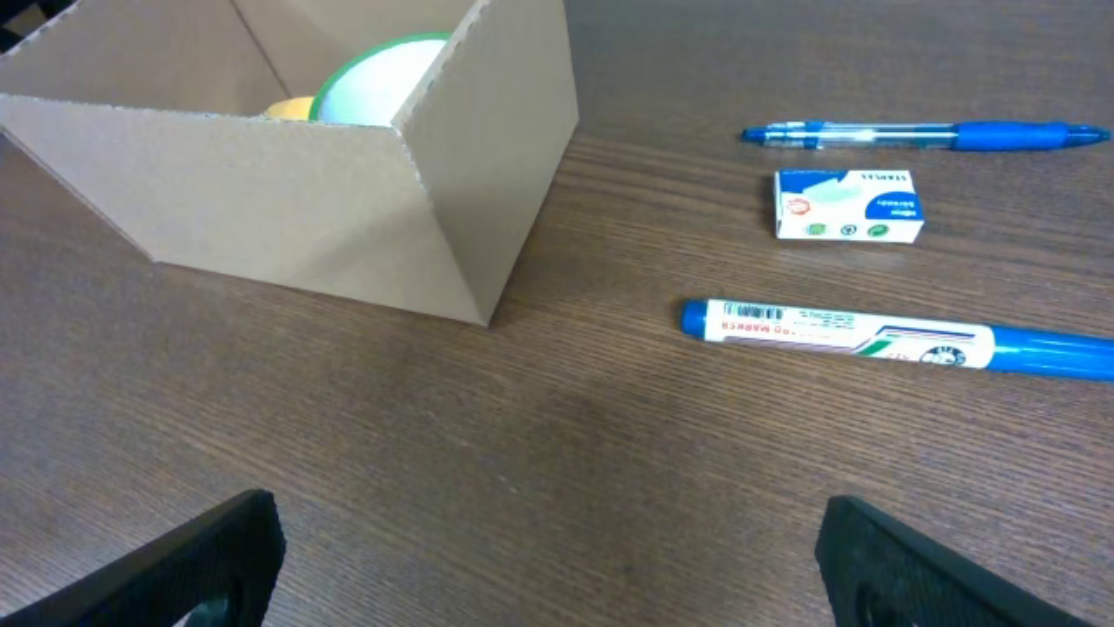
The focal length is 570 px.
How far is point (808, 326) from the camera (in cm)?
19.9
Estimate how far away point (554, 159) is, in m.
0.275
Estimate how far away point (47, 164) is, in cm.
23.0
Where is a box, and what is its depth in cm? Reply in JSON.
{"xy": [373, 215], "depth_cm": 19.1}
